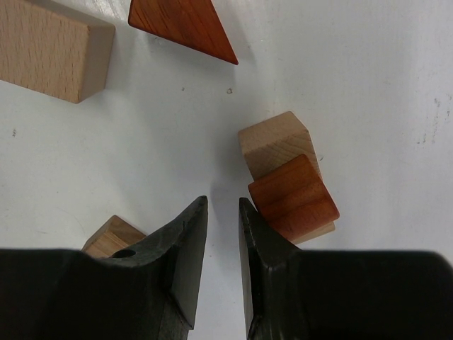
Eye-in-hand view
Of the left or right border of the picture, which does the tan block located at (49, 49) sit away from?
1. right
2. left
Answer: 1
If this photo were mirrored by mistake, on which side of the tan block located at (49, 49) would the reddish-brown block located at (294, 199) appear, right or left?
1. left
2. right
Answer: 1
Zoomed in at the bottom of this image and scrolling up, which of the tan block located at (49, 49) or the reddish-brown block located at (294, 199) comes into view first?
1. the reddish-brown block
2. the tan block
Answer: 1
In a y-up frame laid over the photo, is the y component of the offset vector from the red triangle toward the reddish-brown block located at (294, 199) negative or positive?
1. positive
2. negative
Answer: 2
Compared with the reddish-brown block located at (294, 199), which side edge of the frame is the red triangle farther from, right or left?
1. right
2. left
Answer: 1
